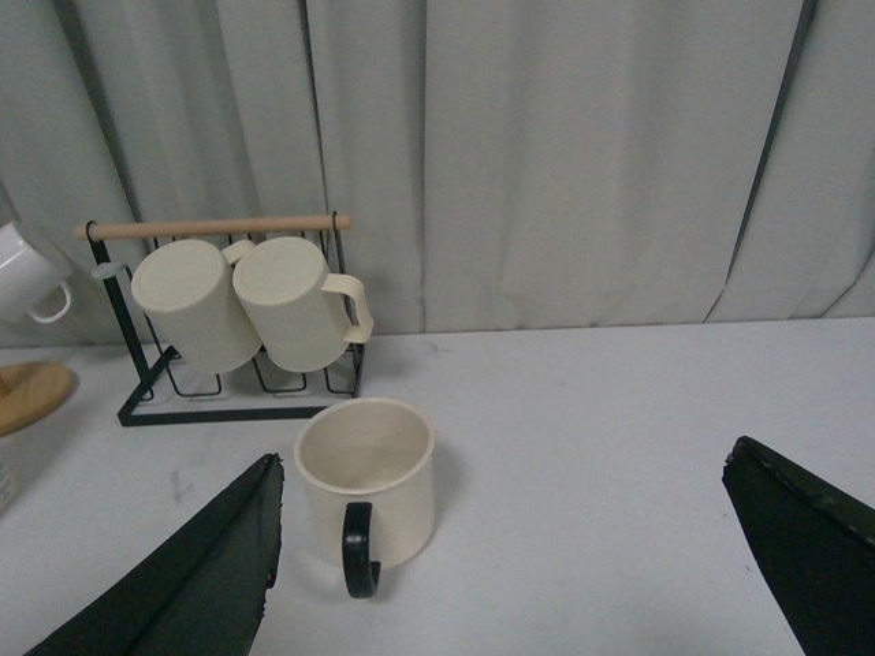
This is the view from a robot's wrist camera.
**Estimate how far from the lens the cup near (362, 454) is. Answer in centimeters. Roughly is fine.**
Approximately 43 centimeters.

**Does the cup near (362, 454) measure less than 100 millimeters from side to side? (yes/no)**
Yes.

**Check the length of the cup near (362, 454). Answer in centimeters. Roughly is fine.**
Approximately 12 centimeters.

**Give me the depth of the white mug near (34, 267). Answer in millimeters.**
Approximately 476 millimeters.

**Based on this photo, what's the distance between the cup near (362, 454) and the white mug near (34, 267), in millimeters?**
Approximately 337 millimeters.

